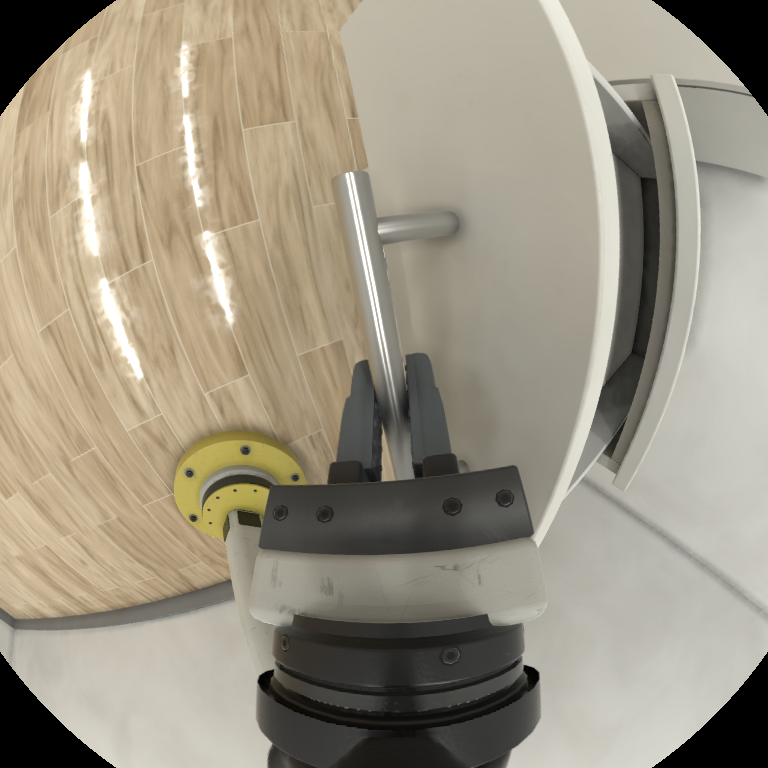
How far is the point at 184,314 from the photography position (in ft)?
1.48

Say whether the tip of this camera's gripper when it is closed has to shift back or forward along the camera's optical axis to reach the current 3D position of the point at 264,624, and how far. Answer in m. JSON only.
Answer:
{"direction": "forward", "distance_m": 0.185}

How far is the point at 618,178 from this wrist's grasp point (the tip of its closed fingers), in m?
0.38

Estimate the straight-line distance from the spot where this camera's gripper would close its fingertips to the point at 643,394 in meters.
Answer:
0.27

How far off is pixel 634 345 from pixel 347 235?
580mm

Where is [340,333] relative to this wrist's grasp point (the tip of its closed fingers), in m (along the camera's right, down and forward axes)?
(-0.105, -0.110, 0.509)

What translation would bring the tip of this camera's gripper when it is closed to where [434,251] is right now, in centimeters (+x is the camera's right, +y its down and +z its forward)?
(1.7, -4.9, -2.1)

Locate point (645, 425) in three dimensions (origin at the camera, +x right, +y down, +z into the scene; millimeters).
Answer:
(260, 41, 193)

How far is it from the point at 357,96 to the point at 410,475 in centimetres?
19.8

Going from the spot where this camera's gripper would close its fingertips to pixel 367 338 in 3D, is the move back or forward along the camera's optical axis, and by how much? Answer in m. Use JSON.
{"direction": "back", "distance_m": 0.037}

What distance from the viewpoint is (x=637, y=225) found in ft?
0.85

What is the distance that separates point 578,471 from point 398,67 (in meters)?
0.34

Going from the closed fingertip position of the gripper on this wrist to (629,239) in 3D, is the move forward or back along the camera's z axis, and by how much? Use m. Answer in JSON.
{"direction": "forward", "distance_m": 0.118}

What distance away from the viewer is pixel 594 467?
2.677 ft

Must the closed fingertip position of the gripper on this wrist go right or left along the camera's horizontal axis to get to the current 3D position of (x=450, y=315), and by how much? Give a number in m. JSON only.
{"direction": "right", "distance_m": 0.025}

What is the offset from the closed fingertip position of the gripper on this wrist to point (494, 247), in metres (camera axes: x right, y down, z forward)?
(0.032, -0.039, -0.049)

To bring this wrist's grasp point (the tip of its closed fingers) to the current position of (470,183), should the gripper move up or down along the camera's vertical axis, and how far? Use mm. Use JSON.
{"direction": "up", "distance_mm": 61}

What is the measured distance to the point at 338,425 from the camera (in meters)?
0.73

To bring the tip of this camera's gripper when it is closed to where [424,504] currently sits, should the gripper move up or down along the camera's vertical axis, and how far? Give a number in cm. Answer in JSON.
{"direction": "down", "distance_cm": 3.5}

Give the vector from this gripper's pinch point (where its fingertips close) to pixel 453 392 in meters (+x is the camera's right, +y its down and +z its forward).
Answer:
(0.031, 0.011, 0.009)
